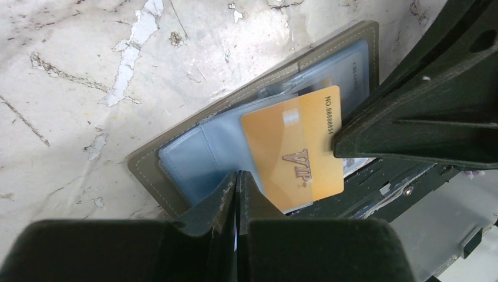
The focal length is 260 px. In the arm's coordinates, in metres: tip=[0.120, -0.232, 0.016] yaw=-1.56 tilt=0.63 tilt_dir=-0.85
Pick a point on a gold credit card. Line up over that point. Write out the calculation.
Gold credit card: pixel (291, 128)
Where the gripper would land: (233, 169)
Offset right in the image ≈ 0.028 m
Offset up in the image ≈ 0.028 m
Image right, in the arm's axes = (cos(yaw), sin(yaw)) = (cos(-1.56), sin(-1.56)) = (0.011, -1.000)
Image up, in the arm's axes = (-sin(yaw), cos(yaw)) = (1.000, 0.011)
Move = offset right × image right + offset up × image up = 0.028 × (0.011, -1.000) + 0.028 × (1.000, 0.011) = (0.028, -0.028) m
Target = tip + move = (0.120, -0.232) + (0.028, -0.028) = (0.148, -0.260) m
Length of the move = √(0.028² + (-0.028)²) = 0.040 m
Lined up to begin with (within 0.02 m)? 0.040 ≥ 0.02, so no
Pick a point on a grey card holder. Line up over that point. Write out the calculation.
Grey card holder: pixel (154, 176)
Where the gripper would land: (233, 169)
Offset right in the image ≈ -0.045 m
Offset up in the image ≈ 0.010 m, after correcting for the viewing angle (in raw pixels, the point is below the landing spot)
Image right, in the arm's axes = (cos(yaw), sin(yaw)) = (cos(-1.56), sin(-1.56)) = (0.011, -1.000)
Image up, in the arm's axes = (-sin(yaw), cos(yaw)) = (1.000, 0.011)
Move = offset right × image right + offset up × image up = -0.045 × (0.011, -1.000) + 0.010 × (1.000, 0.011) = (0.010, 0.045) m
Target = tip + move = (0.120, -0.232) + (0.010, 0.045) = (0.130, -0.187) m
Length of the move = √(0.010² + 0.045²) = 0.046 m
Lined up to begin with (within 0.02 m)? 0.046 ≥ 0.02, so no
